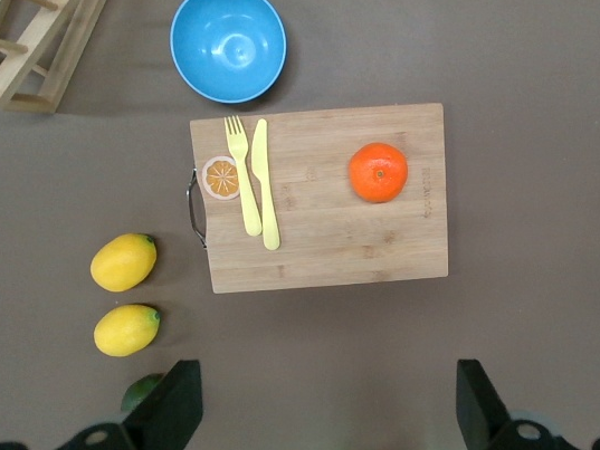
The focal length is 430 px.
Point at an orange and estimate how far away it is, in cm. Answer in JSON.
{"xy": [378, 166], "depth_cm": 52.1}
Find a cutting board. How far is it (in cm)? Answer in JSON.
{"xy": [343, 239], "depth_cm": 59.2}
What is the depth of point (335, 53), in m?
0.561
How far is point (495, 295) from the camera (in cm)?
62.6
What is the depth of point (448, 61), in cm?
56.7
